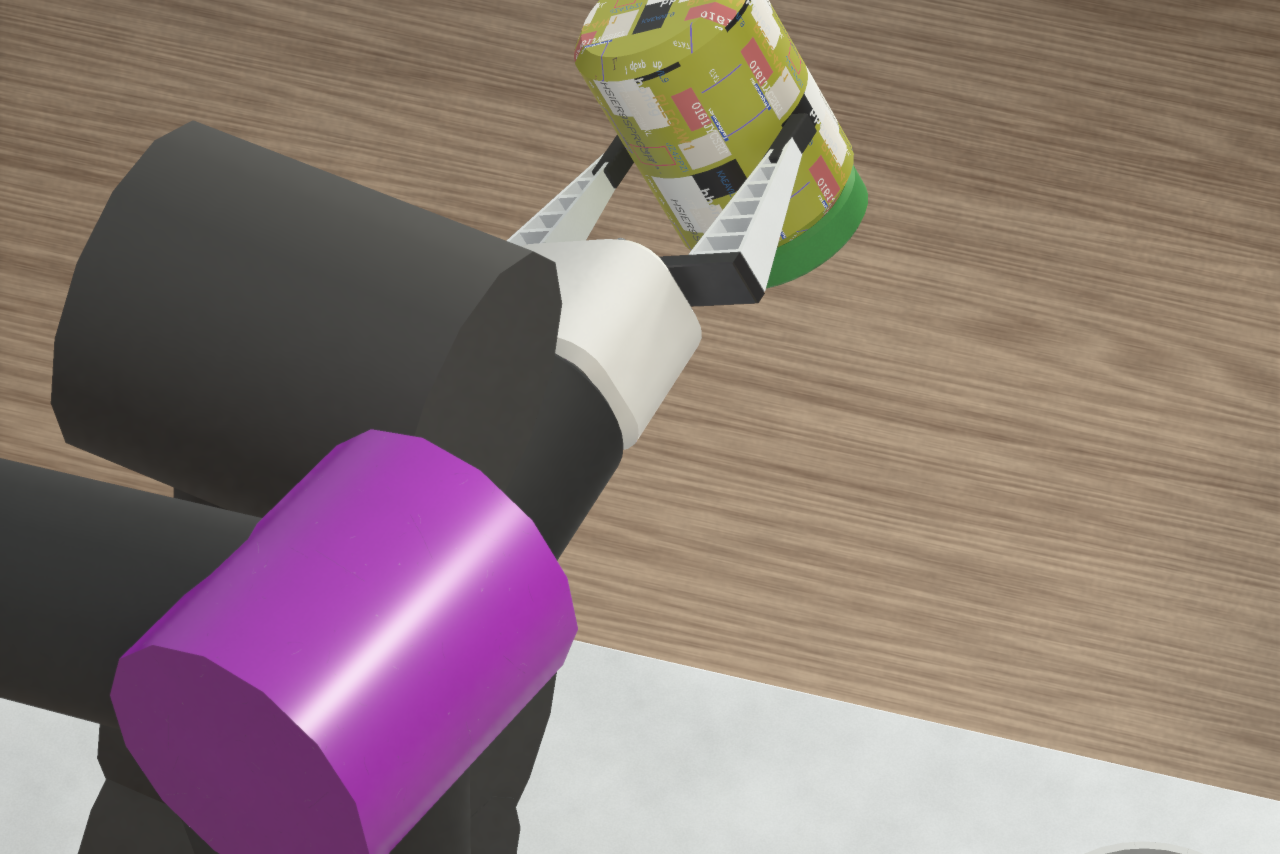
<question>I'd like to know which is nearer the camera: point (333, 848) or the jar @ (720, 117).</question>
<answer>point (333, 848)</answer>
<question>How much more depth does point (586, 66) have than point (468, 647)? Use feet.</question>
<answer>1.6 ft</answer>
<question>Given 10 ft, is point (1184, 849) nearer the camera than that?</question>
<answer>yes</answer>
<question>What distance separates the jar @ (720, 117) from point (1016, 661)? Use feet.</question>
<answer>4.0 ft</answer>
<question>In this picture, how far from the camera is point (156, 281)? Use feet.</question>
<answer>3.9 ft</answer>
